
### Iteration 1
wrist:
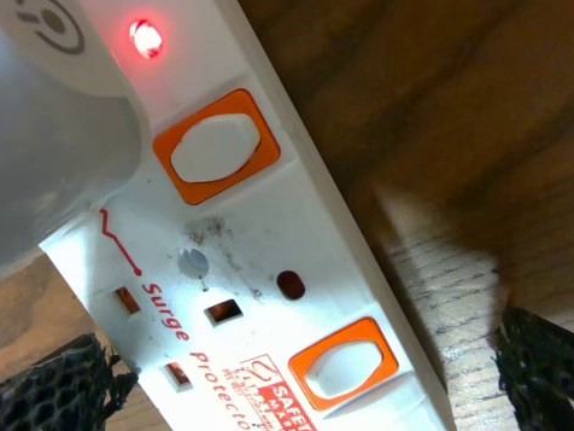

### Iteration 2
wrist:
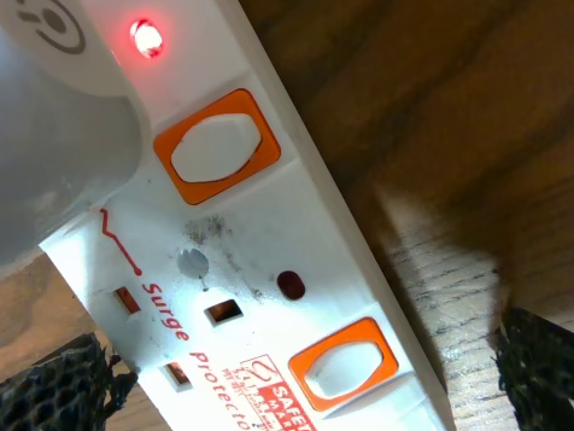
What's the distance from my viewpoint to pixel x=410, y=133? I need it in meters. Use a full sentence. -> Judging by eye, pixel x=410, y=133 is 0.086m from the camera.
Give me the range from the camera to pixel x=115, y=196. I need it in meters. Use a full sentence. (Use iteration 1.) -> Along the camera's viewing axis, pixel x=115, y=196 is 0.080m out.

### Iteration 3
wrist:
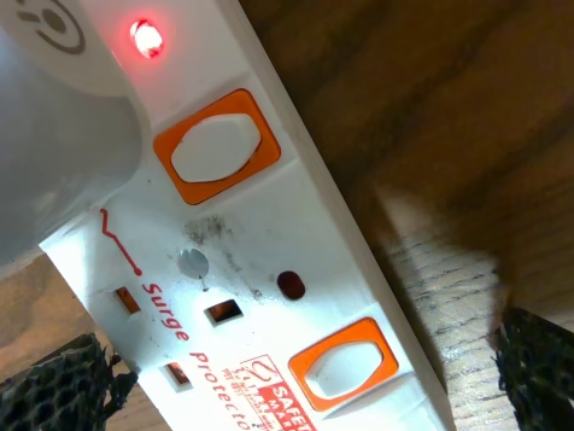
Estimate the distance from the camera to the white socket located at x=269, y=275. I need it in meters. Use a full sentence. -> Relative to the camera, the white socket located at x=269, y=275 sits at a depth of 0.079m.
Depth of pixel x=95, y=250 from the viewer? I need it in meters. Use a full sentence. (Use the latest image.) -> Along the camera's viewing axis, pixel x=95, y=250 is 0.086m out.
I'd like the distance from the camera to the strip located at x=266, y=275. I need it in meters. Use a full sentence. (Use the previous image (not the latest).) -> Seen from the camera, the strip located at x=266, y=275 lies at a depth of 0.079m.
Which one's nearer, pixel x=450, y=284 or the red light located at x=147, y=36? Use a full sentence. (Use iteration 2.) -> Depth-wise, of pixel x=450, y=284 and the red light located at x=147, y=36, the nearer is the red light located at x=147, y=36.
